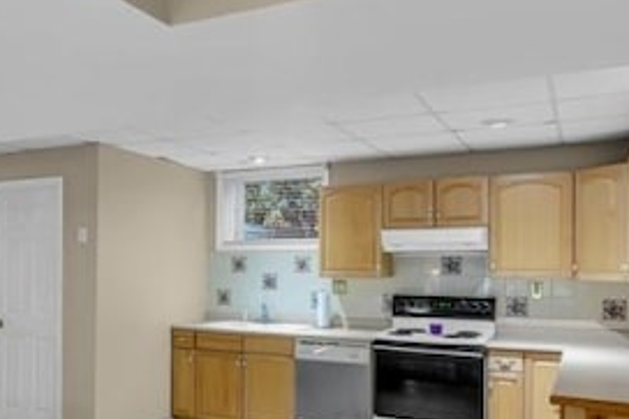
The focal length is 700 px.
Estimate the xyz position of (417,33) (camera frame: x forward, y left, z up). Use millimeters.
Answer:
(2197, -282, 513)

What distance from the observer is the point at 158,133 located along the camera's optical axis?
14.9ft

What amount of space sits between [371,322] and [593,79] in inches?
113

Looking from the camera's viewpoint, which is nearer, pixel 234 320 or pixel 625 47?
pixel 625 47

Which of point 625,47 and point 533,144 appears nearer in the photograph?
point 625,47

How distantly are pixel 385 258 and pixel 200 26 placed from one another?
3872mm

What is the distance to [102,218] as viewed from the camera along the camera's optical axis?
4990mm

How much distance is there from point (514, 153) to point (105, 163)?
3021mm

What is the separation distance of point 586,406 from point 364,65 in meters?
1.57

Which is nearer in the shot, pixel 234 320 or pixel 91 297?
pixel 91 297

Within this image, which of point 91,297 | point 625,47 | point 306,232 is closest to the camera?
point 625,47

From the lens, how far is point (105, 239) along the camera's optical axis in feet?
16.4

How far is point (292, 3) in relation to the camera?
188 cm

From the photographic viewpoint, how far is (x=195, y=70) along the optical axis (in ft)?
8.18

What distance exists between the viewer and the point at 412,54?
243 centimetres

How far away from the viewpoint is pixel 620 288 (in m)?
5.38

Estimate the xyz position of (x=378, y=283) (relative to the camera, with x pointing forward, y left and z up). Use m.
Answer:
(5.94, -0.48, -0.62)

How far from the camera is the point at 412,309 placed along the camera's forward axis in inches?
226

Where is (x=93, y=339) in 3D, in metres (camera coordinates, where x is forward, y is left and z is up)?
(4.86, 1.63, -0.95)

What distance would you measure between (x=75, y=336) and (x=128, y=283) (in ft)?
1.96

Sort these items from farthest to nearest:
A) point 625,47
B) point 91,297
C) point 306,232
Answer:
point 306,232, point 91,297, point 625,47

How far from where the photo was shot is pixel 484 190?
17.6 ft

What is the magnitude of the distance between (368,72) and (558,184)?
294 centimetres
